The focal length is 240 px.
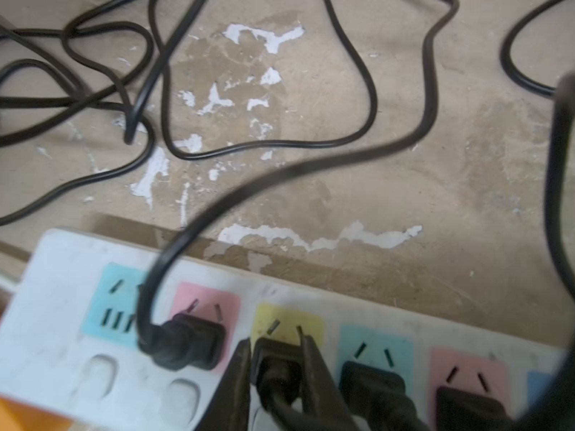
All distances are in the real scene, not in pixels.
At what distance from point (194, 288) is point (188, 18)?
197mm

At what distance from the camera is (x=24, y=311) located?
0.114 m

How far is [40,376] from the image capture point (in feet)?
0.351

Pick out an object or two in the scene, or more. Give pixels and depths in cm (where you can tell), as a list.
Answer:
- plug [274, 364]
- yellow socket [288, 317]: 11.6 cm

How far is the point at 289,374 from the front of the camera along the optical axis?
0.083 meters

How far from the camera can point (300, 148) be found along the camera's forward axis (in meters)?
0.170

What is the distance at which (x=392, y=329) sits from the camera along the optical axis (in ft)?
0.384

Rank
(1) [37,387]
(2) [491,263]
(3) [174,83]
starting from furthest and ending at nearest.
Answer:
(3) [174,83], (2) [491,263], (1) [37,387]

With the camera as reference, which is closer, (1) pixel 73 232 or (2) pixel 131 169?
(1) pixel 73 232

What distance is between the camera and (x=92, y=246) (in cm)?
12.4

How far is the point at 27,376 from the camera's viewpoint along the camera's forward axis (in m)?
0.107

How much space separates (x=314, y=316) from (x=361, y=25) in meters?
0.200

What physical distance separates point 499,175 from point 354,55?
0.408 ft

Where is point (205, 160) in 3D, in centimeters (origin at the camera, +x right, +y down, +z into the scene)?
(-5.9, -3.6, 16.7)

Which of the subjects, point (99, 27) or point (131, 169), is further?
point (99, 27)

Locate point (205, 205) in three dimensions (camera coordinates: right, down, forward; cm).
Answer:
(-5.6, -0.6, 16.0)

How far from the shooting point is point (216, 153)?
6.56 inches

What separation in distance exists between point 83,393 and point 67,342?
2.4cm
